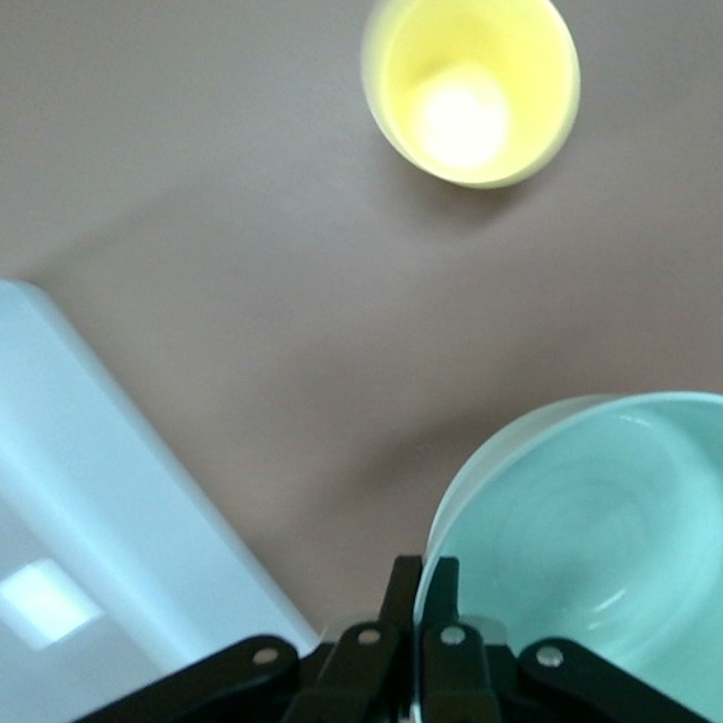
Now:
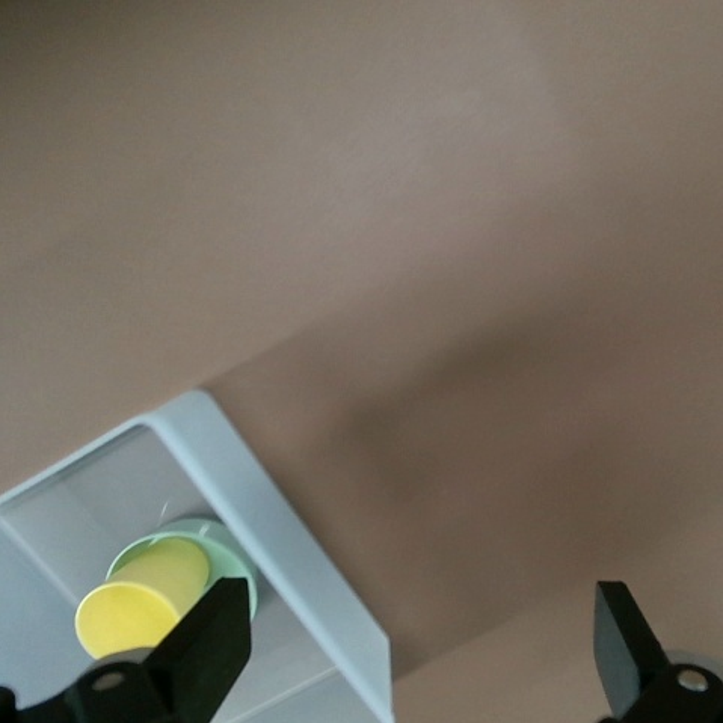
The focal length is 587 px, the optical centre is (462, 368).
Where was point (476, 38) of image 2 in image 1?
out of view
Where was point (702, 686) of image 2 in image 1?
on the gripper
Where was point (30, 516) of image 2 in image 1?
out of view
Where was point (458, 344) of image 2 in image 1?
[422, 217]
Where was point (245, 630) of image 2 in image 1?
on the gripper
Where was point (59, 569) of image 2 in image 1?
out of view
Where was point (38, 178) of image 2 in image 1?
out of view
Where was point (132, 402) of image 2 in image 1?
out of view
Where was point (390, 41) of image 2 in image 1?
out of view
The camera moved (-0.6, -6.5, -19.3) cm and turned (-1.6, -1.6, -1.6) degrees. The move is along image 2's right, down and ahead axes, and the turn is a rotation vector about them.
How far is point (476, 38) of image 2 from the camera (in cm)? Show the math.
Match in image 1: out of view, so can't triangulate
Depth ≈ 41.6 cm
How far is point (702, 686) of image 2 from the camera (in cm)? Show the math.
Match in image 1: it moves with the camera, so can't triangulate
Depth ≈ 10.1 cm
